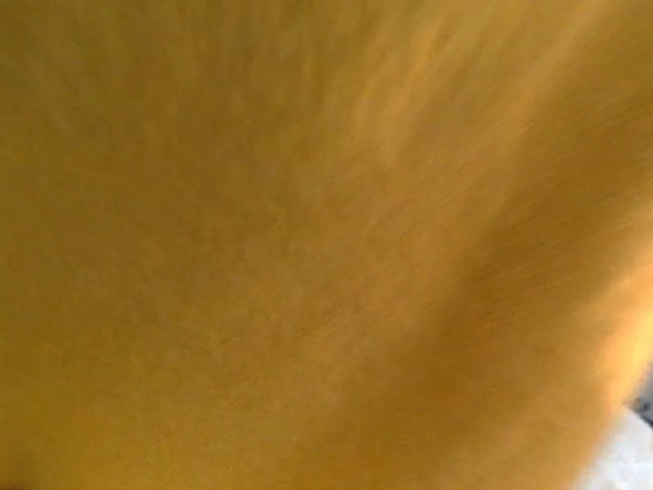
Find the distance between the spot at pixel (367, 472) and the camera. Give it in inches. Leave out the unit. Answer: 3.6
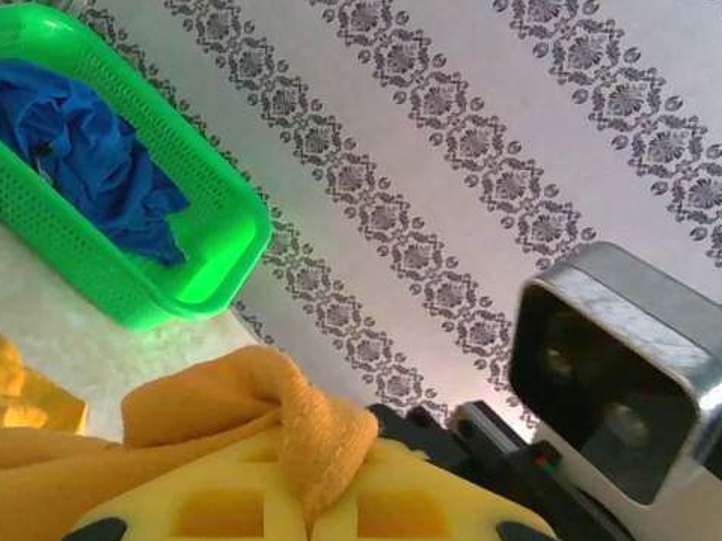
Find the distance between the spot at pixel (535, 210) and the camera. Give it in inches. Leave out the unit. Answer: 25.4
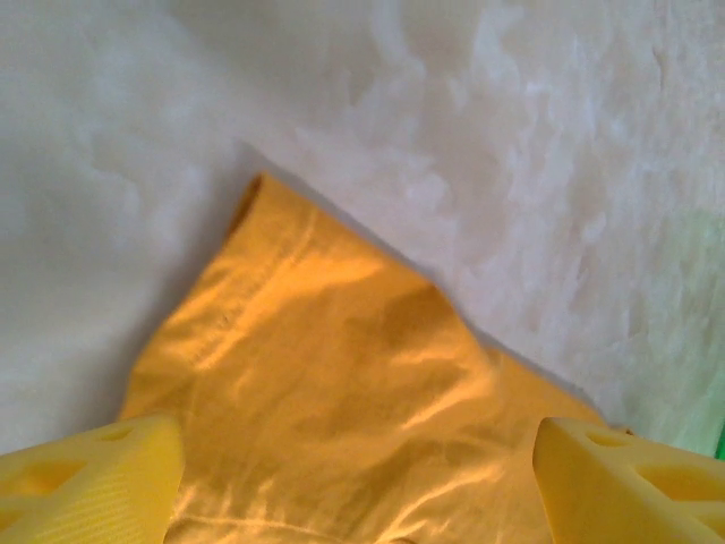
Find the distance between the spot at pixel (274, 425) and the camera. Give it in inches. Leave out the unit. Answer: 5.8
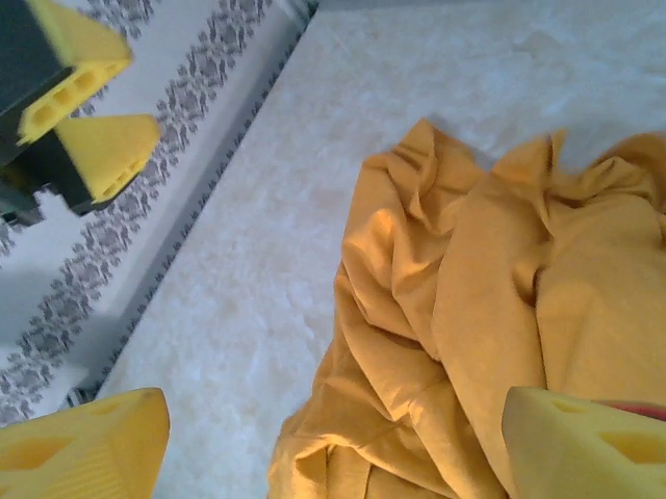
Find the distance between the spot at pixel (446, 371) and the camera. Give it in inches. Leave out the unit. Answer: 11.3
